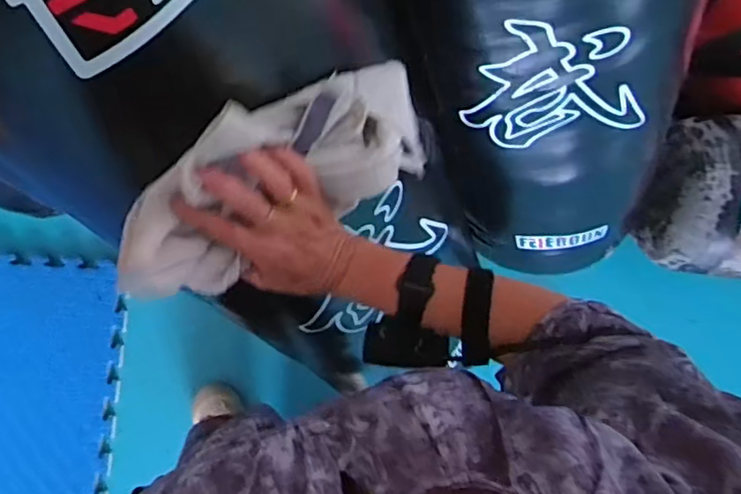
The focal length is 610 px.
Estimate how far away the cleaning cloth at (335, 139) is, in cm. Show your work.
Opposite edges: (117, 265), (409, 89)
Physical span ≈ 26.8 cm
Span in pixels = √((409 − 117)² + (265 − 89)²) = 341 px
Distance from the camera = focal length × physical span ÷ span in pixels = 610 × 26.8 ÷ 341 = 47.9 cm
